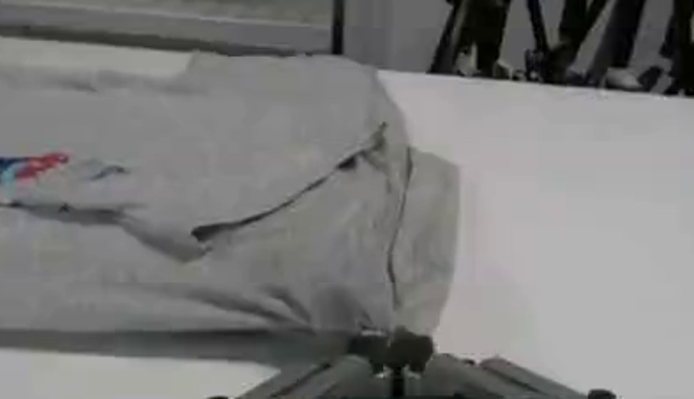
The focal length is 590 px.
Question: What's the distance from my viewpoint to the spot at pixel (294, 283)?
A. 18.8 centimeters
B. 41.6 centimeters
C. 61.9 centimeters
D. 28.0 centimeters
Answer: D.

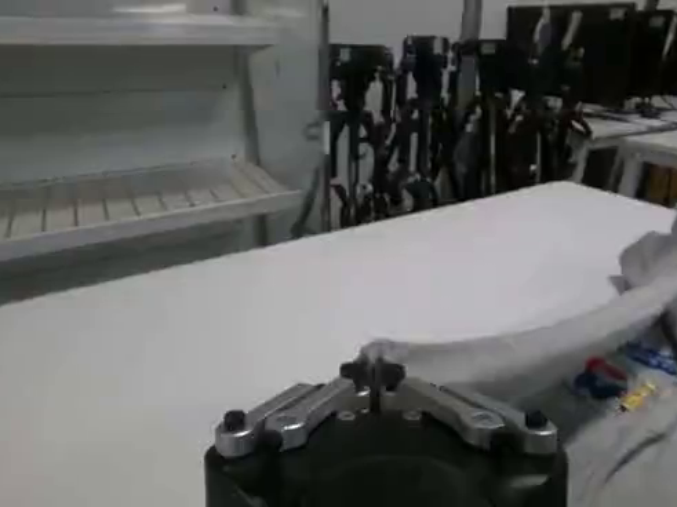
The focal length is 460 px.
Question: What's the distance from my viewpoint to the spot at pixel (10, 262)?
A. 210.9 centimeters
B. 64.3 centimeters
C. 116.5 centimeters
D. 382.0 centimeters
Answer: C.

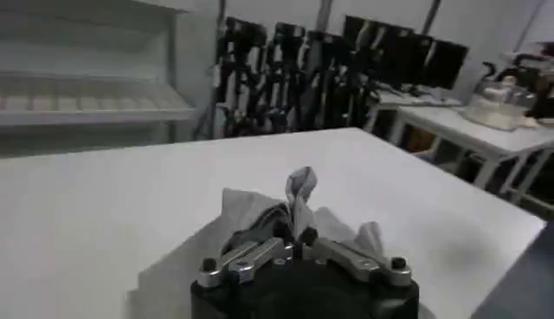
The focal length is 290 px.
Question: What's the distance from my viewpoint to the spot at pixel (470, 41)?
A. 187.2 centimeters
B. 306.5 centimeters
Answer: B.

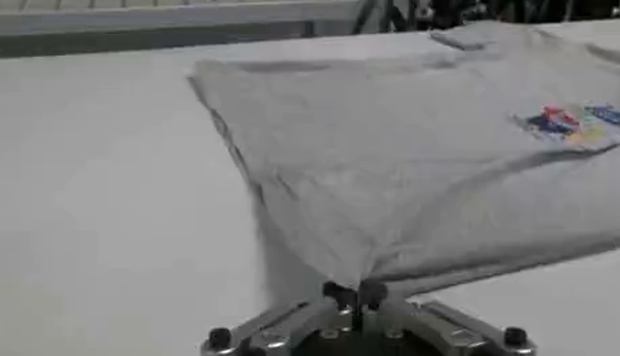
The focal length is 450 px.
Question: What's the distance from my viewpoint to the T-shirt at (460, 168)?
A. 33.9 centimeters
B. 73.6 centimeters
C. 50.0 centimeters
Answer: A.

